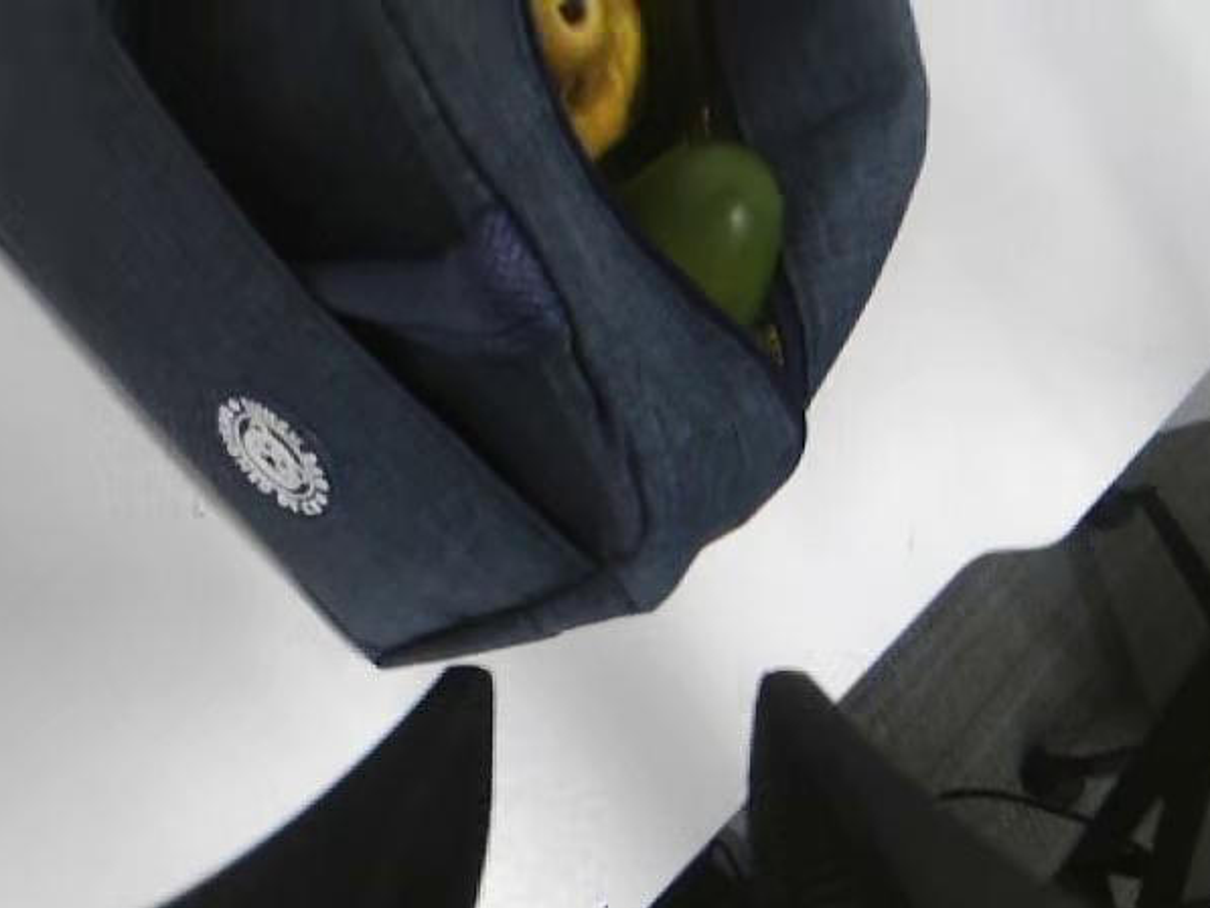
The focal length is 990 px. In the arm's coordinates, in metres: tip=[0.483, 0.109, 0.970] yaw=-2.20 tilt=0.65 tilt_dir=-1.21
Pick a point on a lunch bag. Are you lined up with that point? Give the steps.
Lunch bag: pixel (327, 223)
Going straight down, the gripper lands at: (377, 658)
Gap right in the picture ≈ -0.031 m
Gap up in the picture ≈ 0.082 m
Picture right, in the arm's axes = (cos(yaw), sin(yaw)) = (cos(-2.20), sin(-2.20)) = (-0.589, -0.808)
Picture up, in the arm's axes = (-sin(yaw), cos(yaw)) = (0.808, -0.589)
Move = gap right × picture right + gap up × picture up = -0.031 × (-0.589, -0.808) + 0.082 × (0.808, -0.589) = (0.085, -0.023) m
Goal = tip + move = (0.483, 0.109) + (0.085, -0.023) = (0.568, 0.086) m
Length of the move = √(0.085² + (-0.023)²) = 0.088 m
Lined up (within 0.02 m)? 0.088 ≥ 0.02, so no
